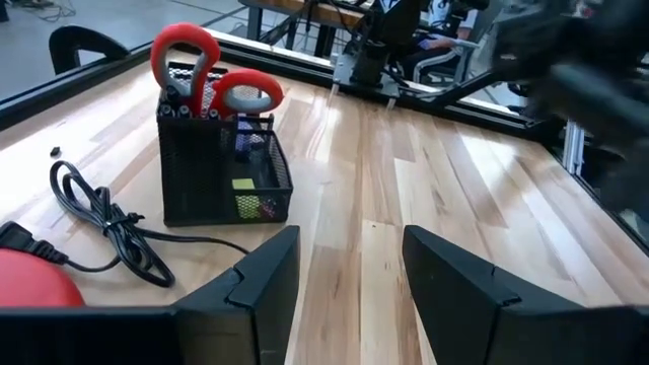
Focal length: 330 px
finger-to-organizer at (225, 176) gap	17 centimeters
